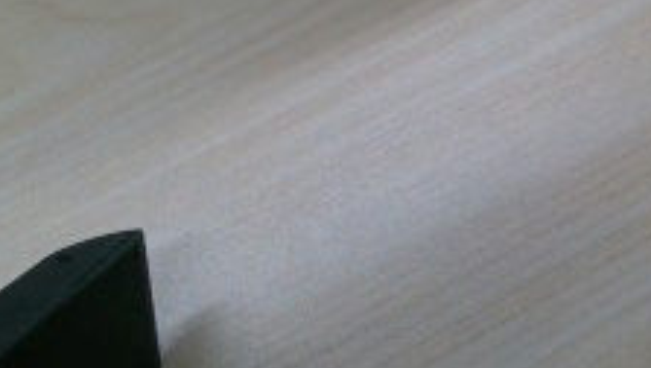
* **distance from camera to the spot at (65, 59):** 161 mm
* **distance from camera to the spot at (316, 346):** 121 mm
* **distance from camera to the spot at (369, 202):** 134 mm
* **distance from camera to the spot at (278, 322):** 124 mm
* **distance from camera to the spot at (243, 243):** 133 mm
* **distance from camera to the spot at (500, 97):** 143 mm
